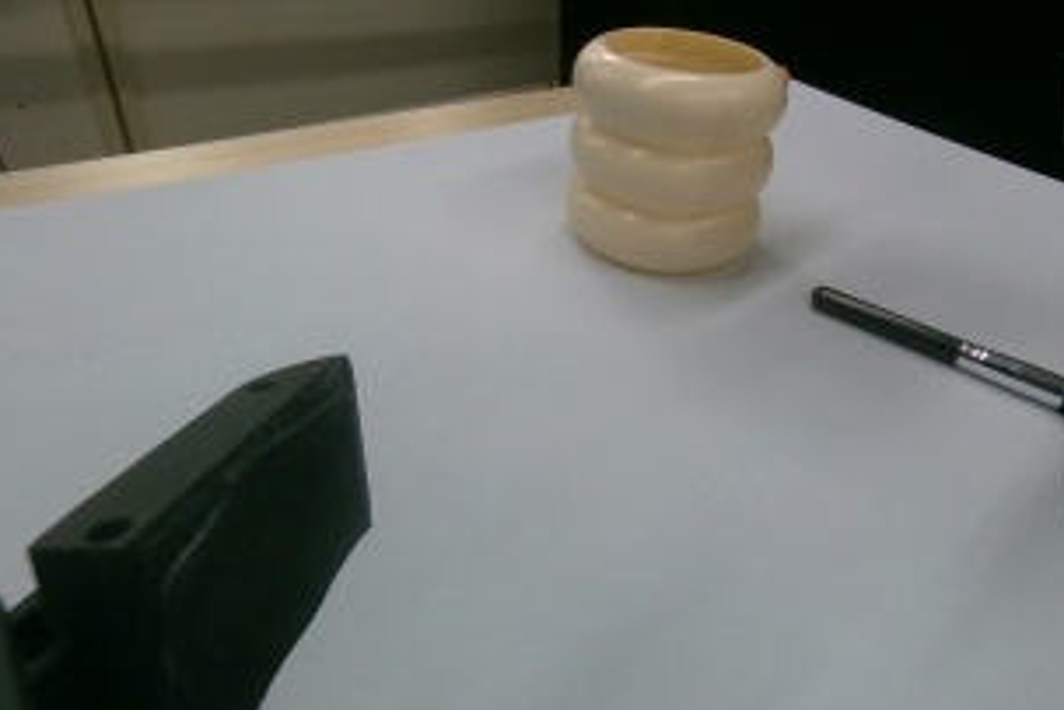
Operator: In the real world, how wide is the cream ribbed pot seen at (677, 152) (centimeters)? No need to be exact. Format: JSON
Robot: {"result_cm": 10}
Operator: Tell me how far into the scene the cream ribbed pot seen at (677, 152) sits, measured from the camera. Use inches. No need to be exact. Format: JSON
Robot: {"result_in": 13}
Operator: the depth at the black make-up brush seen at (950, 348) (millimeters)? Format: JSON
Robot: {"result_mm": 340}
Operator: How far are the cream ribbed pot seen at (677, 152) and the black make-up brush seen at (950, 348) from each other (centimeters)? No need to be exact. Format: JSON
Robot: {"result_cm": 15}
